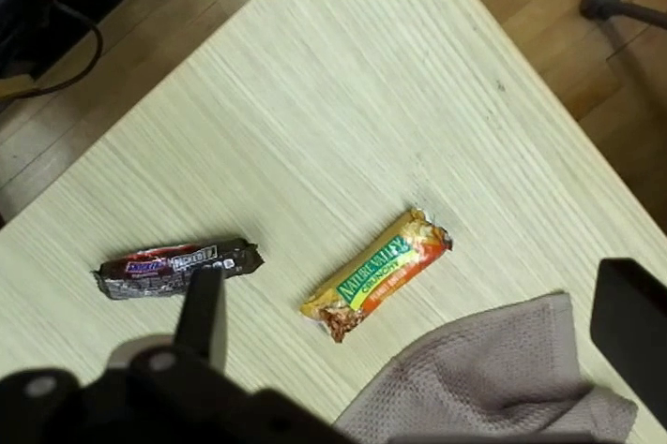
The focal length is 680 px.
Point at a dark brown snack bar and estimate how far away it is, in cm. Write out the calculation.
Pixel: (152, 272)
Endpoints: (95, 280), (262, 259)
Size in pixels = √((262 - 95)² + (280 - 259)²) = 168 px
Actual size ≈ 12.7 cm
Distance from the camera = focal length × actual size / size in pixels = 680 × 12.7 / 168 = 51.4 cm
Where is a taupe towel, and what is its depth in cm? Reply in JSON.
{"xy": [482, 381], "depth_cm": 57.7}
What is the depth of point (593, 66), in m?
1.273
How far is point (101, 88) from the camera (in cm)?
124.4
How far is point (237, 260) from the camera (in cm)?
51.8
